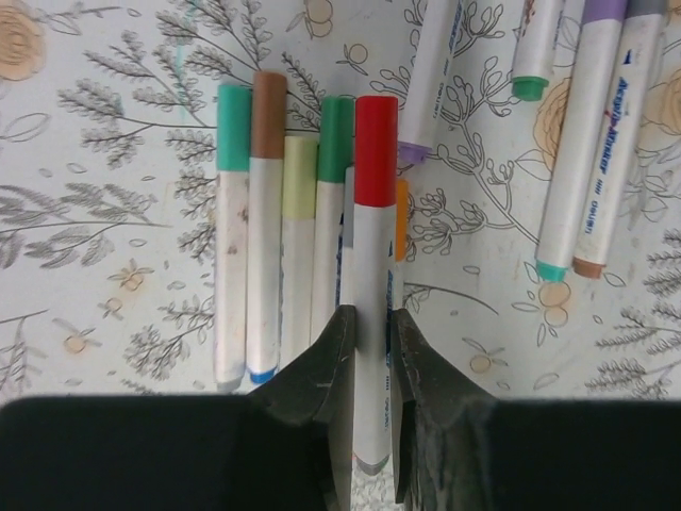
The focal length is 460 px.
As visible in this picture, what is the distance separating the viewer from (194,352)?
205mm

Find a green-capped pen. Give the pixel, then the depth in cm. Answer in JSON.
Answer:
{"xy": [334, 138], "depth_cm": 16.7}

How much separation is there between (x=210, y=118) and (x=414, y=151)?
79 mm

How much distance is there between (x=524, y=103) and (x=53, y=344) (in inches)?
8.70

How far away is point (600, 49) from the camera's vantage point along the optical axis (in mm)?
150

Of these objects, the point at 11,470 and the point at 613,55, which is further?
the point at 613,55

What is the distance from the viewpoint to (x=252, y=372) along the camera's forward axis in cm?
19.1

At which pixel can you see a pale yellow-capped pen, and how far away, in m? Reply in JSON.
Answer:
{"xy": [296, 266], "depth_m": 0.178}

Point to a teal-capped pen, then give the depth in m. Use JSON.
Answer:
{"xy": [231, 266], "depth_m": 0.182}

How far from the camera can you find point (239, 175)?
0.568ft

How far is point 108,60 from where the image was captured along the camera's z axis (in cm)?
18.0

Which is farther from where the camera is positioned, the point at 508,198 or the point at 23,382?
the point at 23,382

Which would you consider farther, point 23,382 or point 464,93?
point 23,382

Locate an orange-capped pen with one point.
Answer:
(401,224)

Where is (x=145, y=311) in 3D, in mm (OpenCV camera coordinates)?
(-83, 24, 203)

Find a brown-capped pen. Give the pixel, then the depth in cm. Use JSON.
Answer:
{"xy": [264, 266], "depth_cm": 17.9}

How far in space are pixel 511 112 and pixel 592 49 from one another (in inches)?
1.29

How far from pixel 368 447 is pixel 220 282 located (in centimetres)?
8.4

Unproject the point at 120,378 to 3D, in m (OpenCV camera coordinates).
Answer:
(-0.098, 0.055, 0.212)

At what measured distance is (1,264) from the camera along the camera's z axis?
0.673 ft

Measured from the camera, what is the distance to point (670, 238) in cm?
17.0

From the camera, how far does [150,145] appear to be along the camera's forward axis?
7.32 inches

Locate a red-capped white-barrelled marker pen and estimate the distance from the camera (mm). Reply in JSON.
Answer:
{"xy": [376, 149], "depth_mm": 127}
